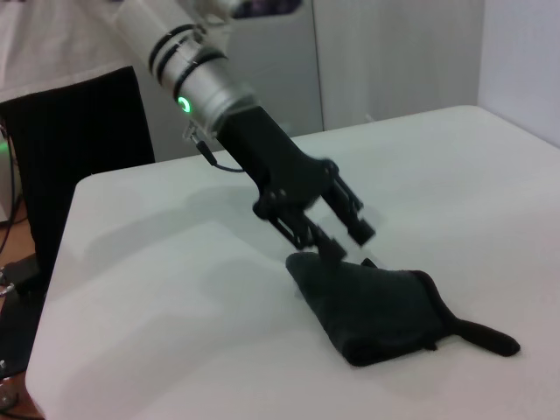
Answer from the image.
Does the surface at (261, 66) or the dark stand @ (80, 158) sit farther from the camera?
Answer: The surface at (261, 66).
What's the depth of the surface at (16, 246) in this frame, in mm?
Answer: 1986 mm.
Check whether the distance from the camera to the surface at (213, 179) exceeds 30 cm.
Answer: Yes.
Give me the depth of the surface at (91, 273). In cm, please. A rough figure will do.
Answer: 52 cm.
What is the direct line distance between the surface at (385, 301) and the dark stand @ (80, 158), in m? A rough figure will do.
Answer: 1.10 m.
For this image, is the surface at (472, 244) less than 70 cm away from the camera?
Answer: Yes.
